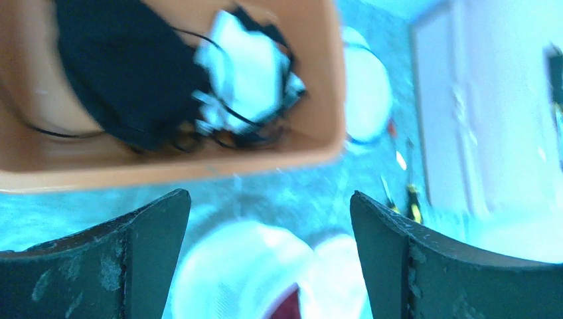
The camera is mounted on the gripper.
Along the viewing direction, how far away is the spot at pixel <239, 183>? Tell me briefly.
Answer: 41.1cm, roughly.
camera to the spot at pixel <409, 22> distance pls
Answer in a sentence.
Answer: It's 63.5cm away.
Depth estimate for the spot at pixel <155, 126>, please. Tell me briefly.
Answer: About 29.5cm from the camera.
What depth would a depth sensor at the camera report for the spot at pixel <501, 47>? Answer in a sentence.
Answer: That's 47.9cm.
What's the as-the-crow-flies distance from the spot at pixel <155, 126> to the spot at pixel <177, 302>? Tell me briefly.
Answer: About 19.8cm, straight-line.
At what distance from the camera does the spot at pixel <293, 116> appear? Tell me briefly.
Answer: Maybe 43.2cm.
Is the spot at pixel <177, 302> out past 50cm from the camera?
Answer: No.
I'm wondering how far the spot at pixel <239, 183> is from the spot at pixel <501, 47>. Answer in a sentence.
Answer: My estimate is 49.1cm.
